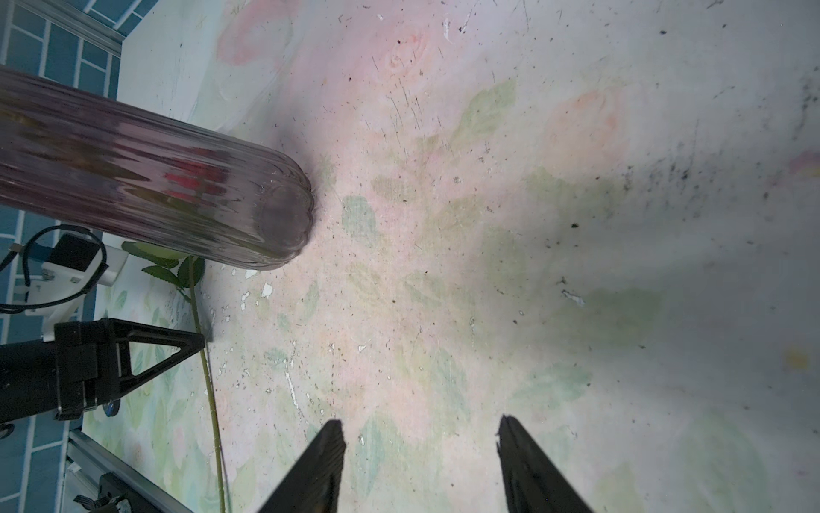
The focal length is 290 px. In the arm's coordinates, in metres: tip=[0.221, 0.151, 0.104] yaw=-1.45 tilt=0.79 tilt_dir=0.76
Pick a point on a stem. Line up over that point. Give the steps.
Stem: at (206, 369)
Spot straight below the gripper: (494, 378)
Gap right in the picture ≈ -0.323 m
Gap up in the picture ≈ -0.021 m (measured parallel to the ground, though from here the point appears above the landing spot)
Picture right, in the arm's axes = (cos(yaw), sin(yaw)) = (cos(-1.45), sin(-1.45)) = (0.121, -0.993)
Picture up, in the arm's axes = (-sin(yaw), cos(yaw)) = (0.993, 0.121)
Move = gap right × picture right + gap up × picture up = -0.323 × (0.121, -0.993) + (-0.021) × (0.993, 0.121) = (-0.060, 0.318) m
Goal = tip + move = (0.221, 0.151) + (-0.060, 0.318) = (0.161, 0.469) m
Length of the move = √((-0.060)² + 0.318²) = 0.324 m
Lined up before the move (within 0.02 m)? 0.324 ≥ 0.02, so no
